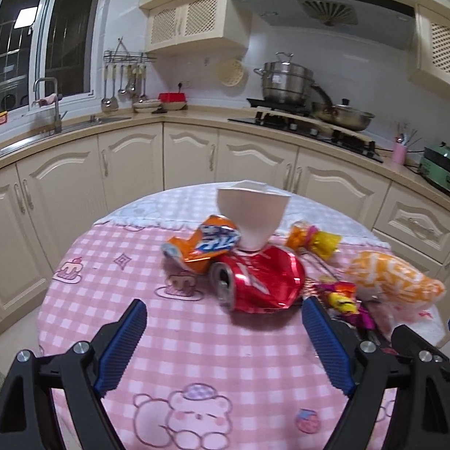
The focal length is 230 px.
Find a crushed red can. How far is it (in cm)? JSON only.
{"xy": [271, 285], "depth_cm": 22.9}
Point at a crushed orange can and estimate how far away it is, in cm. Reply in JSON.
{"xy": [216, 236], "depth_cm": 28.1}
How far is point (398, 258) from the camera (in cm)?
19.4
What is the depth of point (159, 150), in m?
1.246
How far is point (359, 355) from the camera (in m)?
0.066
